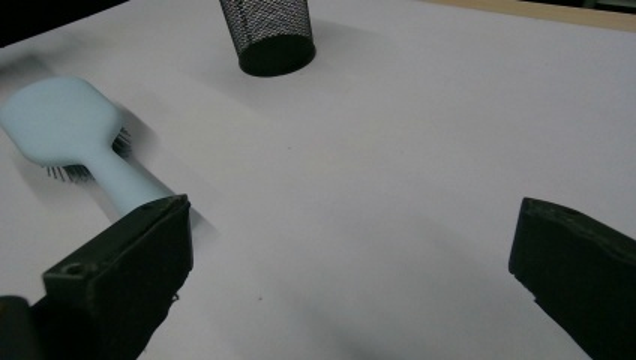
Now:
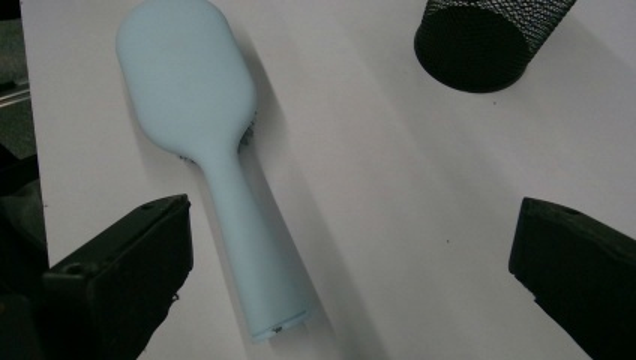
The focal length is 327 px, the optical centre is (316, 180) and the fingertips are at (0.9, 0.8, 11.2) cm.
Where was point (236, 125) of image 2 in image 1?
[105, 129]
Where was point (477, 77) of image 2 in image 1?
[282, 63]
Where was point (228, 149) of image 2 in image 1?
[103, 145]
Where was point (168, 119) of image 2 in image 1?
[48, 142]
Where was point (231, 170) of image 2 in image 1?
[109, 156]
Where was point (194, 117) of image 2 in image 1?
[69, 134]
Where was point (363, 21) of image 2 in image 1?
[202, 68]
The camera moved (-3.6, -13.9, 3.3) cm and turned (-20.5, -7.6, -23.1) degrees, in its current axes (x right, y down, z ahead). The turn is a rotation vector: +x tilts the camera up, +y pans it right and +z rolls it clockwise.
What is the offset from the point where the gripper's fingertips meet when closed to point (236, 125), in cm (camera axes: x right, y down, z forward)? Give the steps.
In image 1: (105, 129)
Lens distortion: small
Corrected for the turn = (105, 129) rotated by (20.5, 7.6, 23.1) degrees = (195, -76)
Parallax in y = -76 - 125 = -201 px
Pixels from centre = -76 - 180 = -256 px
Depth = (focal length * move down - pixels from centre * move ahead) / parallax = (327 * (-13.9) - (-256) * 3.3) / (-201) = (-4545.3 - (-844.8)) / (-201) = -3700.5 / (-201) = 18.4 cm
Right of the camera = (x - centre x) * depth / focal length = (236 - 316) * 18.4 / 327 = -4.5 cm
Down from the camera = (y - centre y) * depth / focal length = (125 - 180) * 18.4 / 327 = -3.1 cm
From the fingertips = (right, down, depth) - fingertips = (-4.5, -3.1, 18.4) - (0.9, 0.8, 11.2) = (-5.4, -3.9, 7.2) cm
Between the fingers? no
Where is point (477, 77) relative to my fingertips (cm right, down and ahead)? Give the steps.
In image 1: (282, 63)
Lens distortion: small
Corrected for the turn = (282, 63) rotated by (20.5, 7.6, 23.1) degrees = (410, -90)
Parallax in y = -90 - 77 = -167 px
Pixels from centre = -90 - 180 = -270 px
Depth = (focal length * move down - pixels from centre * move ahead) / parallax = (327 * (-13.9) - (-270) * 3.3) / (-167) = (-4545.3 - (-891)) / (-167) = -3654.3 / (-167) = 21.9 cm
Right of the camera ~ 10.9 cm
Down from the camera ~ -7.0 cm
From the fingertips = (right, down, depth) - fingertips = (10.9, -7.0, 21.9) - (0.9, 0.8, 11.2) = (10.0, -7.8, 10.7) cm
Between the fingers? no
